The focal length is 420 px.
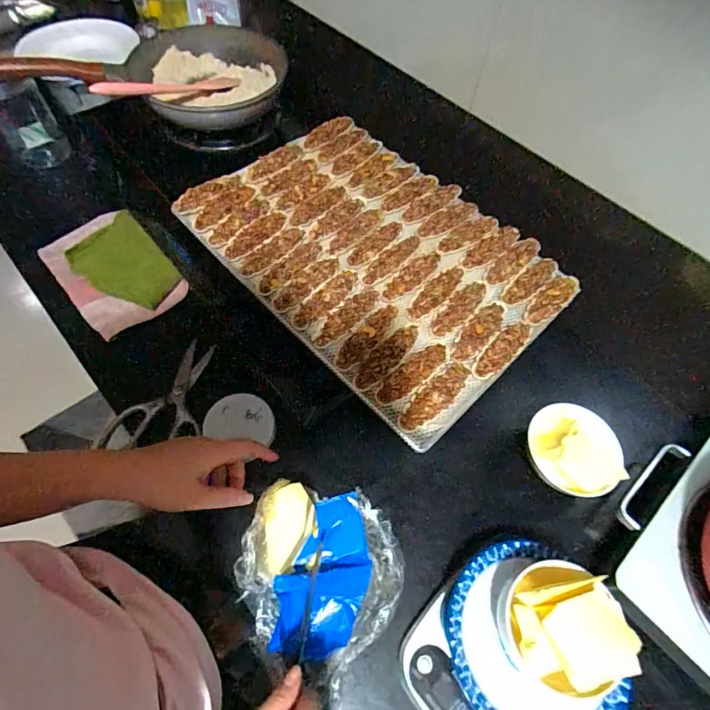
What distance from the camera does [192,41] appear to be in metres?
0.741

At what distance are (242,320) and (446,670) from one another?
1.636ft

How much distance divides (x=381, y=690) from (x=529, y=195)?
1.988 ft

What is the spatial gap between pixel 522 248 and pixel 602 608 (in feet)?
1.342

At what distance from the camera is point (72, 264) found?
0.658m

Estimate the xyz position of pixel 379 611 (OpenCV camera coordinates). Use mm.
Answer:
(26, 269, 440)

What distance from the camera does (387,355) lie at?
1.502ft

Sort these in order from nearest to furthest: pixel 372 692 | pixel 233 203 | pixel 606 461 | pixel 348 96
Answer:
pixel 372 692, pixel 606 461, pixel 233 203, pixel 348 96

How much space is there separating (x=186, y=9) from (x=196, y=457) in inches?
44.26

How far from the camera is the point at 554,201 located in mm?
557

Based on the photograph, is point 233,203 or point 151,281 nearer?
point 233,203

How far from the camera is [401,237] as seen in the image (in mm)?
552

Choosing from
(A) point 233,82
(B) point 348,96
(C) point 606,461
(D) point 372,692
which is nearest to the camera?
(D) point 372,692

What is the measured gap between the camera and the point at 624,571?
44.9 cm

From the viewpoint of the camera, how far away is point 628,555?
0.454 m

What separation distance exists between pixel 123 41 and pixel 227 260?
702 millimetres

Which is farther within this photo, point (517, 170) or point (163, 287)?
point (163, 287)

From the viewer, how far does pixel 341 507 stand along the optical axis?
1.651ft

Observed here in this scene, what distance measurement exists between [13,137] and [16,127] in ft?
0.089

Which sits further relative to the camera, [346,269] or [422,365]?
[346,269]

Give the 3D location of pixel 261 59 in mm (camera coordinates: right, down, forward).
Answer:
(-165, -521, 738)

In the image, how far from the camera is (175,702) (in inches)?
11.78

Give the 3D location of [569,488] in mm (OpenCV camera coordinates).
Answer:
(259, 162, 507)
